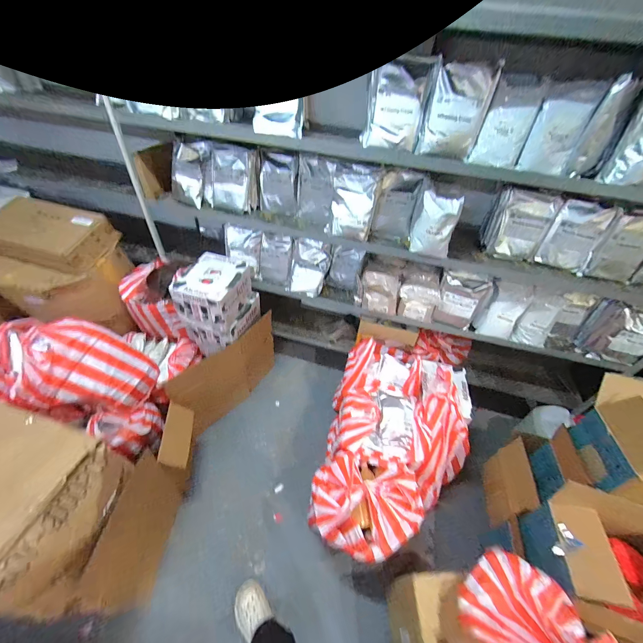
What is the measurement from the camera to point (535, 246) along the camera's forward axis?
1.176 metres

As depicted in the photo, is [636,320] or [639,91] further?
[636,320]

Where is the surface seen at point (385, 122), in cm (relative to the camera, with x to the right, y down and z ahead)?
(23.0, -72.0, 101.7)

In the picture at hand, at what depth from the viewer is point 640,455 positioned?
897 mm

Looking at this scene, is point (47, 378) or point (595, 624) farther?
point (47, 378)

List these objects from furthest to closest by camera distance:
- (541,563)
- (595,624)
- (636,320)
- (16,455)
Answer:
(636,320), (541,563), (595,624), (16,455)

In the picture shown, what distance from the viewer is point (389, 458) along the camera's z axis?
1.180m

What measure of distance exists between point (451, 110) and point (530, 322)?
3.142 ft

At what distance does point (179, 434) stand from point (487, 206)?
1.706 meters

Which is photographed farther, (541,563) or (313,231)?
(313,231)

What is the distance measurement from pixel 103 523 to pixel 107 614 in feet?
1.768

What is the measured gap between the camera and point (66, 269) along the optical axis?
1308 millimetres

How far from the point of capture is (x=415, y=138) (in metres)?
1.025

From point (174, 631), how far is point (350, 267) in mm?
1644

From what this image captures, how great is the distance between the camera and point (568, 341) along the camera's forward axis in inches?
51.42

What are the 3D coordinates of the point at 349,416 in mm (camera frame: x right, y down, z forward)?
(125, 429, 1268)

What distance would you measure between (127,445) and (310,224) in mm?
1262

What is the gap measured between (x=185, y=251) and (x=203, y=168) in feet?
1.715

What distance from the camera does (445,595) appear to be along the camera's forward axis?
2.872ft

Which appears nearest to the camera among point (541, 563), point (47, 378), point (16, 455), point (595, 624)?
point (16, 455)

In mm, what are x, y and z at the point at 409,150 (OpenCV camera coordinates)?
(329, -637, 1046)

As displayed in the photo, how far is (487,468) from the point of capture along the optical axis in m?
1.341

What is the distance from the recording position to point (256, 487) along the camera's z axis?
4.452 ft
